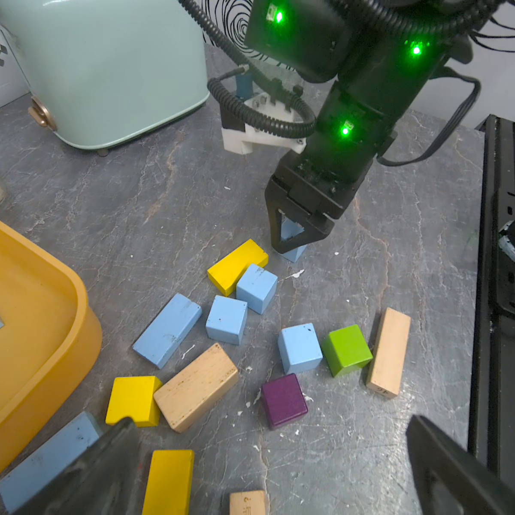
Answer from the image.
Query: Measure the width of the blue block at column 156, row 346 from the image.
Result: It measures about 3.2 cm.
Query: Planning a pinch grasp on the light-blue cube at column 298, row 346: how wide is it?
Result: Around 3.4 cm across.
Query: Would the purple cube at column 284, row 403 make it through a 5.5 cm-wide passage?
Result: Yes.
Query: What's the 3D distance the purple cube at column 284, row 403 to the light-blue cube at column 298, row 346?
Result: About 4.4 cm, straight-line.
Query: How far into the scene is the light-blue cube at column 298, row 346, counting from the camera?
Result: The depth is 24.4 cm.
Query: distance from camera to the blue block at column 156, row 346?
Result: About 25.0 cm.
